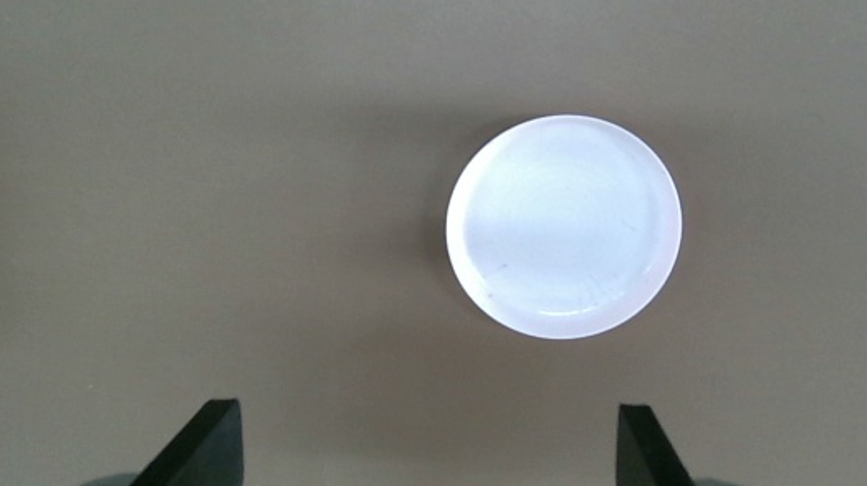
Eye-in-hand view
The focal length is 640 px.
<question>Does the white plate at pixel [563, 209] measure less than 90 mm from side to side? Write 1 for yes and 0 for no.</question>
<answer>0</answer>
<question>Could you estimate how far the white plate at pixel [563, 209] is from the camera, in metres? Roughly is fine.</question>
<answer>0.52</answer>
